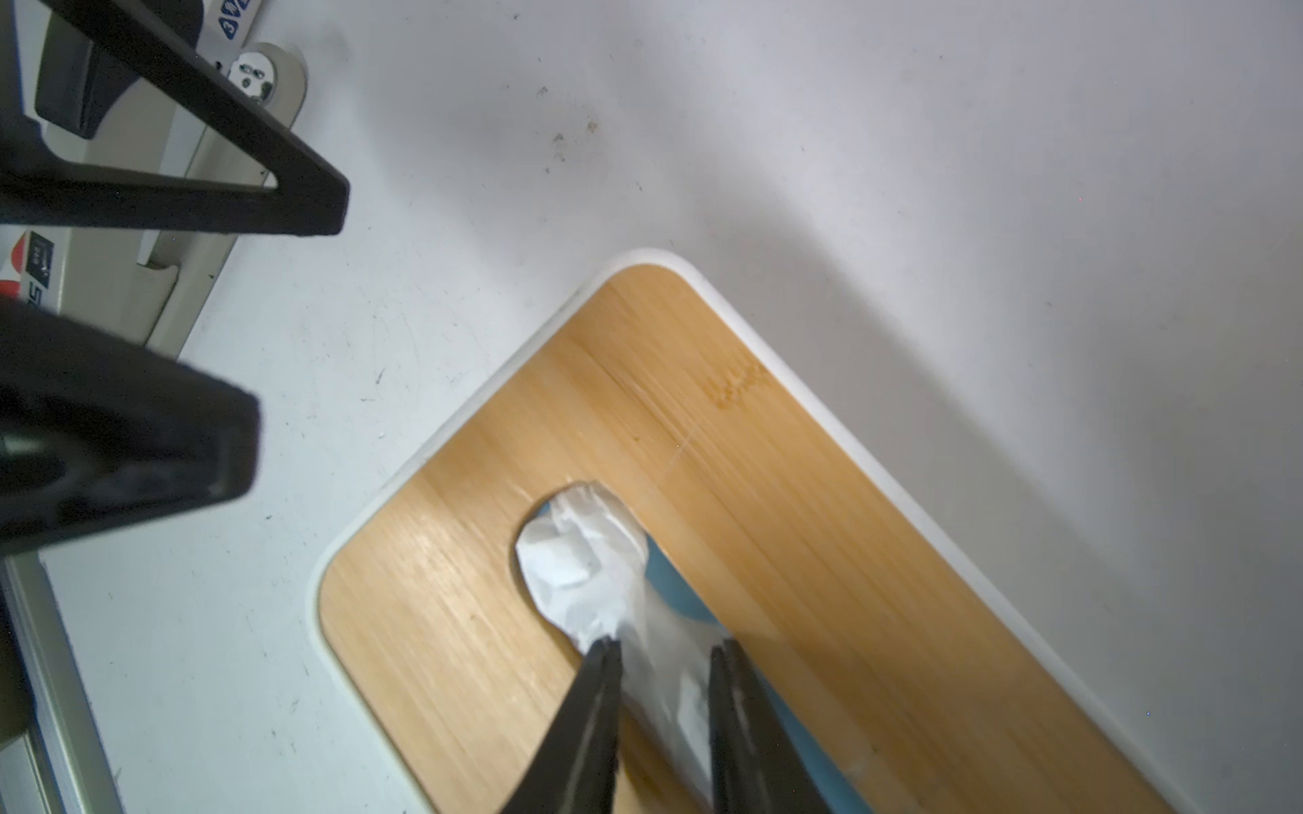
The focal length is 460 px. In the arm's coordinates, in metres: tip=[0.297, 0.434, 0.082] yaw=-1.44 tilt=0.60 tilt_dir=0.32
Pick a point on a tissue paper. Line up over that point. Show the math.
Tissue paper: at (585, 557)
Spot straight below the gripper: (657, 665)
Gap right in the picture ~ -0.014 m
Gap up in the picture ~ 0.021 m
Picture right, in the arm's axes = (cos(yaw), sin(yaw)) = (cos(-1.44), sin(-1.44)) = (0.130, -0.991)
Picture up, in the arm's axes = (-sin(yaw), cos(yaw)) = (0.991, 0.130)
Move = gap right * picture right + gap up * picture up = -0.014 * (0.130, -0.991) + 0.021 * (0.991, 0.130) = (0.019, 0.017) m
Goal = tip + move = (0.297, 0.434) + (0.019, 0.017) = (0.316, 0.451) m
Length of the move = sqrt(0.019**2 + 0.017**2) = 0.025 m
Lined up already (within 0.02 m)? 0.025 >= 0.02, so no
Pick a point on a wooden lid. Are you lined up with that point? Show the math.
Wooden lid: at (741, 452)
Spot straight below the gripper: (657, 665)
Gap right in the picture ~ 0.018 m
Gap up in the picture ~ 0.042 m
Picture right, in the arm's axes = (cos(yaw), sin(yaw)) = (cos(-1.44), sin(-1.44)) = (0.130, -0.991)
Picture up, in the arm's axes = (-sin(yaw), cos(yaw)) = (0.991, 0.130)
Move = gap right * picture right + gap up * picture up = 0.018 * (0.130, -0.991) + 0.042 * (0.991, 0.130) = (0.044, -0.012) m
Goal = tip + move = (0.297, 0.434) + (0.044, -0.012) = (0.341, 0.422) m
Length of the move = sqrt(0.044**2 + (-0.012)**2) = 0.046 m
Lined up (within 0.02 m)? 0.046 >= 0.02, so no
